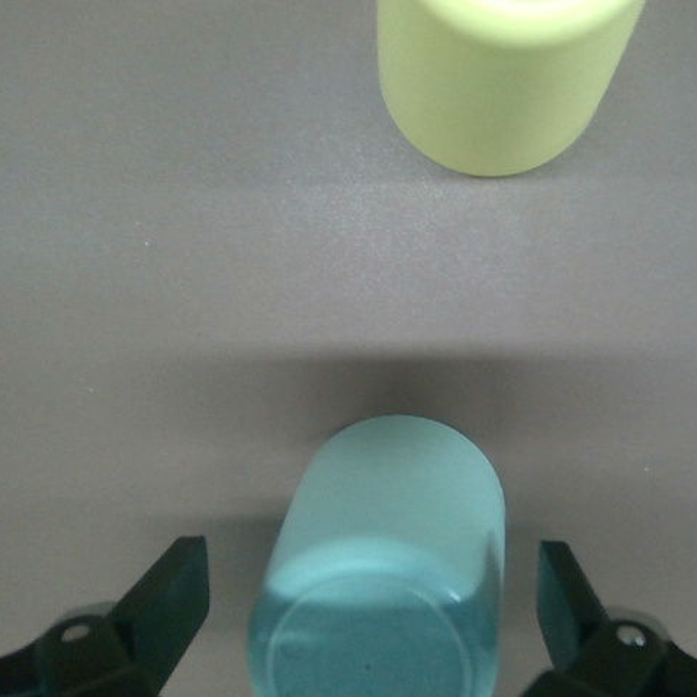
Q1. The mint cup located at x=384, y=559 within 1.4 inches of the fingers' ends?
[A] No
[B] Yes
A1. [A]

